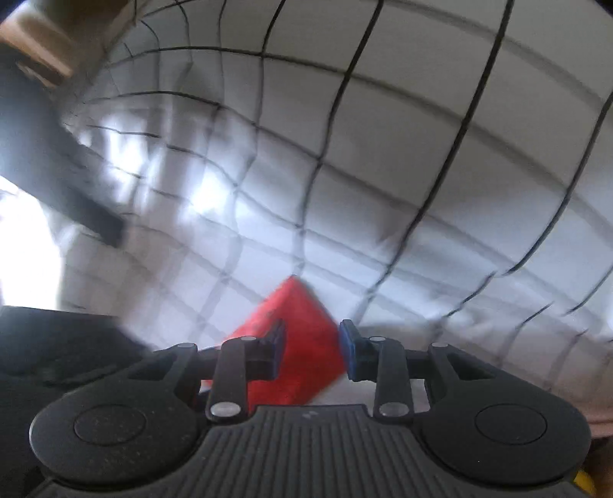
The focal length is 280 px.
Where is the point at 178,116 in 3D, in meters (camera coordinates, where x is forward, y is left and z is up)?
(0.152, 0.084, 0.090)

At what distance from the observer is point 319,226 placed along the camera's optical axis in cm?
13.2

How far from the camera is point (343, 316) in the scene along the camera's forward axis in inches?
5.92

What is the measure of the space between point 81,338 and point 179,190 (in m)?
0.117

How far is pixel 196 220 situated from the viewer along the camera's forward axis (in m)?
0.183

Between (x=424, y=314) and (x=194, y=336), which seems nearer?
(x=424, y=314)

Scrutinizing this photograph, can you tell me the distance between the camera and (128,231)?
21.4cm

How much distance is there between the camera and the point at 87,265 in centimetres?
21.6

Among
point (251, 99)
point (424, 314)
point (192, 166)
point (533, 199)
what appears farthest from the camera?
point (192, 166)

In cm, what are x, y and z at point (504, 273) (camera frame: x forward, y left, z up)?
(10.2, -8.5, -0.7)

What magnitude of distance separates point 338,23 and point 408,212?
75 millimetres

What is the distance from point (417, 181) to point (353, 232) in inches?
1.60

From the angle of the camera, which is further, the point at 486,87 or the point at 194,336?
the point at 194,336

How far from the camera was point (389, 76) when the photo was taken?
74 millimetres

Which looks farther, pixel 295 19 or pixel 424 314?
pixel 424 314

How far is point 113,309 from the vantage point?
0.699 ft

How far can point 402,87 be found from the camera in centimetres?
7.4

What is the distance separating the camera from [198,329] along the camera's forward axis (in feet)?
0.586

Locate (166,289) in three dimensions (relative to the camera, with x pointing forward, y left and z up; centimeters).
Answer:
(19.3, 10.8, -2.4)

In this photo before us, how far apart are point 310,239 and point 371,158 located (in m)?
0.060

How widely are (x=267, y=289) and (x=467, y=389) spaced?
0.127 metres

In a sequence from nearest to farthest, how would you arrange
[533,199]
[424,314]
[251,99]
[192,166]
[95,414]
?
[95,414], [533,199], [251,99], [424,314], [192,166]

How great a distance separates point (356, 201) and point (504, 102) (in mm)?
68
